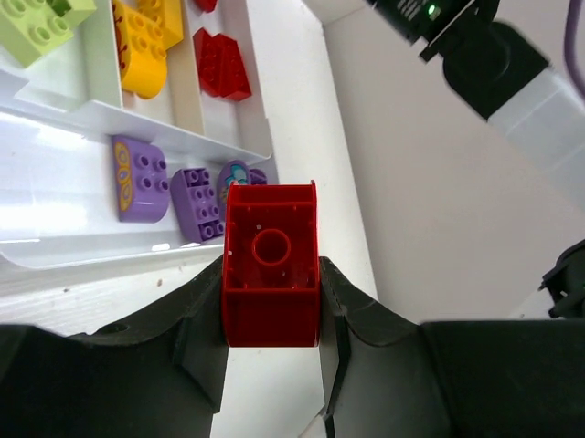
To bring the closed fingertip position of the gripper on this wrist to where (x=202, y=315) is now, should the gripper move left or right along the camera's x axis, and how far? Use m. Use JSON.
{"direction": "left", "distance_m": 0.017}

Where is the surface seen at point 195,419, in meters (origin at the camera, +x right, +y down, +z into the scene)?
(-0.023, 0.045, 0.082)

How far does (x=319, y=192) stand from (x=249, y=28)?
0.27 meters

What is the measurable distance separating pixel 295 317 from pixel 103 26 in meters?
0.24

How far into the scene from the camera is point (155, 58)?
25.6 cm

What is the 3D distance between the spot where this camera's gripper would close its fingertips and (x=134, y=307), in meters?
0.16

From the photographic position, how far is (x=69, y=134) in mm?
231

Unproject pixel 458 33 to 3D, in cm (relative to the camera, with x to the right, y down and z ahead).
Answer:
(12.7, -14.8, 27.4)

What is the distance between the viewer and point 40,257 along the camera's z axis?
0.20m

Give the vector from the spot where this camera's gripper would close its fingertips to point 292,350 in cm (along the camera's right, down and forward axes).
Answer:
(0.3, 13.4, 27.4)

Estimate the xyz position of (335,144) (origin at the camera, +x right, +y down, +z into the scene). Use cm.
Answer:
(8.1, -16.0, 71.6)

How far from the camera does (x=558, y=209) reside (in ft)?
2.13

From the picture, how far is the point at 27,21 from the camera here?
0.666 feet

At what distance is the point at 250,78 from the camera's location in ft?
1.31

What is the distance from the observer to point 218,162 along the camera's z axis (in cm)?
35.9

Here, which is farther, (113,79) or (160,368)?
(113,79)

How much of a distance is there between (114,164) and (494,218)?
685 millimetres

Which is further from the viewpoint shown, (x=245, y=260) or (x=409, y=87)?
(x=409, y=87)

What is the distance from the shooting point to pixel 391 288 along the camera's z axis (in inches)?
31.23

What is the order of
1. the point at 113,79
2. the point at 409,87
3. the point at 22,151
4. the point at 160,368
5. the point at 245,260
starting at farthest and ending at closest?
the point at 409,87
the point at 113,79
the point at 22,151
the point at 245,260
the point at 160,368

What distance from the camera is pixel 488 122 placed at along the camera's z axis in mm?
293

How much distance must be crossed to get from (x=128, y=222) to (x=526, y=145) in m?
0.32

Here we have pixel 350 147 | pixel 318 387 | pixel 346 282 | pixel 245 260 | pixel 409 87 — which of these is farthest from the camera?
pixel 350 147

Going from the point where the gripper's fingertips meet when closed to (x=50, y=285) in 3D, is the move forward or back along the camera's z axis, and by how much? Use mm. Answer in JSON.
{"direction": "forward", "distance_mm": 58}

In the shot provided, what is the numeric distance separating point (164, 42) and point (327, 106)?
0.47m

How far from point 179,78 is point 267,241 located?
0.818 ft

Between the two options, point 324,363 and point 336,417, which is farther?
point 324,363
